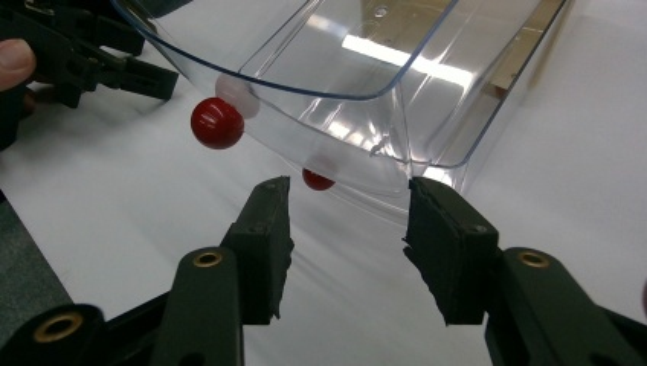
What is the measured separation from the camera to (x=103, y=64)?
22.3cm

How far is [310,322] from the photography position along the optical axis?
0.497ft

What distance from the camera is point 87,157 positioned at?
242 millimetres

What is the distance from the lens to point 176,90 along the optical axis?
0.926ft

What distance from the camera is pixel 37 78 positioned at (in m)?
0.233

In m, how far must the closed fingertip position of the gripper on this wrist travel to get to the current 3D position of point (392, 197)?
0.081

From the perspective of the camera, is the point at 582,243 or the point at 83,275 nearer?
the point at 582,243

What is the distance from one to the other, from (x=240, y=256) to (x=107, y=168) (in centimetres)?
21.1

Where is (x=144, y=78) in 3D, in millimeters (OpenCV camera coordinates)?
(-133, -78, 246)

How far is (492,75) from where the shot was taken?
236 millimetres

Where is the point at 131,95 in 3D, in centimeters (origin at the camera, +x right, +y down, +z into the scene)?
(-16.6, -7.6, 28.7)

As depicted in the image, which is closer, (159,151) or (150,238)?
(150,238)

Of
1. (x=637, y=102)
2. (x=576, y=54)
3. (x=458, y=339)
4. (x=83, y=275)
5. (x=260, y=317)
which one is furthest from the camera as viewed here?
(x=576, y=54)

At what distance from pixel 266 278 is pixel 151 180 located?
179 millimetres

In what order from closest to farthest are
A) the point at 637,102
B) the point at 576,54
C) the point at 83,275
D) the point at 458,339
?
the point at 458,339 < the point at 83,275 < the point at 637,102 < the point at 576,54

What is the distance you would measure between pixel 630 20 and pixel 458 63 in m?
0.142

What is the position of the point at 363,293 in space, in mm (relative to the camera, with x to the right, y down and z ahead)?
(19, 52, 156)

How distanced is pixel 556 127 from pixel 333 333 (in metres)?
0.180

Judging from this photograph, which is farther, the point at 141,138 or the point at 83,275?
the point at 141,138

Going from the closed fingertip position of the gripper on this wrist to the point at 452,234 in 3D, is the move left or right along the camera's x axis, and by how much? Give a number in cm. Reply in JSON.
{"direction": "right", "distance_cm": 2.0}

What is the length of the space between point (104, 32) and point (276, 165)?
0.737 ft

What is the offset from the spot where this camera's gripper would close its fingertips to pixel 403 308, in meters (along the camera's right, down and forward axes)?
(0.028, 0.050, 0.037)

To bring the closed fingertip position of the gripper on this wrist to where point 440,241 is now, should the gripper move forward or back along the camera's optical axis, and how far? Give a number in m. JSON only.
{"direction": "back", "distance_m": 0.034}

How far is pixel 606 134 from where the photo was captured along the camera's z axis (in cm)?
19.3

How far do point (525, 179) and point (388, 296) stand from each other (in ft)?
0.335

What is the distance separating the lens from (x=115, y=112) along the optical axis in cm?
27.4

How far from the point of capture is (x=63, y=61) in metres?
0.208
